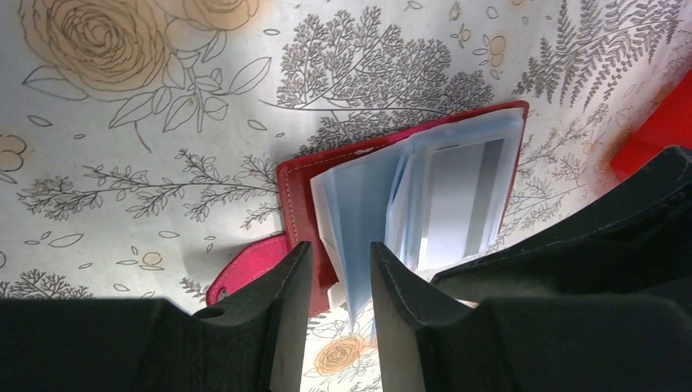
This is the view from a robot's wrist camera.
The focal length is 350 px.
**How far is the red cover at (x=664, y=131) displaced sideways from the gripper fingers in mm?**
right: 260 millimetres

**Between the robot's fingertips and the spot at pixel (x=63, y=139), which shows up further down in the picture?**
the robot's fingertips

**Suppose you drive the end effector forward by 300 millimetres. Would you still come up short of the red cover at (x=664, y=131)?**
no

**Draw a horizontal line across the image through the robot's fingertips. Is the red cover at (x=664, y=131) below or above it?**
above

